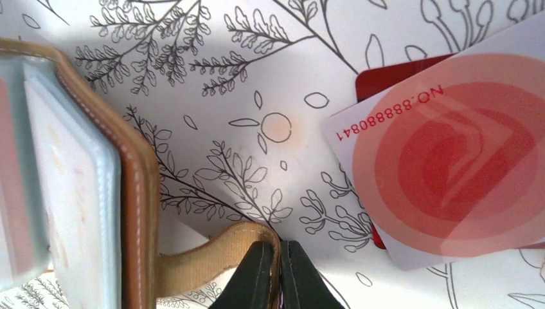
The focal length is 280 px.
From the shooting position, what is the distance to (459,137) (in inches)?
2.65

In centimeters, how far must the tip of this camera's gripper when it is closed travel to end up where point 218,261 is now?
2.2

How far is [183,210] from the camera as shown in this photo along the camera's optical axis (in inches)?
3.97

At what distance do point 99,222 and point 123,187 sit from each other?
12mm

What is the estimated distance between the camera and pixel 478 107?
64 millimetres

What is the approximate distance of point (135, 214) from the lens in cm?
6.5

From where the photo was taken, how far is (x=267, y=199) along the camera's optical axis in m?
0.090

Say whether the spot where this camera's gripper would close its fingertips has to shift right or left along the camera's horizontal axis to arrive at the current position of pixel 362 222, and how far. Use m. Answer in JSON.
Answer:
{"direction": "right", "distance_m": 0.025}

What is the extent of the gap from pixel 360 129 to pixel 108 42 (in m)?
0.079

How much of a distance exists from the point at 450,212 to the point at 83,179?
0.094 m

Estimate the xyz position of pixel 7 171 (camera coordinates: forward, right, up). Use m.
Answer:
(0.082, -0.080, -0.004)

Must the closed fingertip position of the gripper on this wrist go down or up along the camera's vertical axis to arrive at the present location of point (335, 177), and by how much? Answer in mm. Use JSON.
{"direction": "up", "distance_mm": 28}

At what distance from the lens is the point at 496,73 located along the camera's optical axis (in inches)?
2.38

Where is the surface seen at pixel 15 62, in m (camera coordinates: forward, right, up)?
(0.072, -0.069, 0.025)

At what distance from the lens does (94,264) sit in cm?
7.4

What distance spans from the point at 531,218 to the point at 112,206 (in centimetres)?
10.3

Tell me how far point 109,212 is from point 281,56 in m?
0.056

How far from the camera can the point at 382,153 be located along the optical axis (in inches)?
2.90

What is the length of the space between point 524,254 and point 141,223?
101mm

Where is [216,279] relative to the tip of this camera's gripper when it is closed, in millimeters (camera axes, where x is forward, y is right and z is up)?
(12, -24, -14)

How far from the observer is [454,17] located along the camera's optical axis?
59mm

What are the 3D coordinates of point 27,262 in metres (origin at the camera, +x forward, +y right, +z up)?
(0.097, -0.087, -0.037)
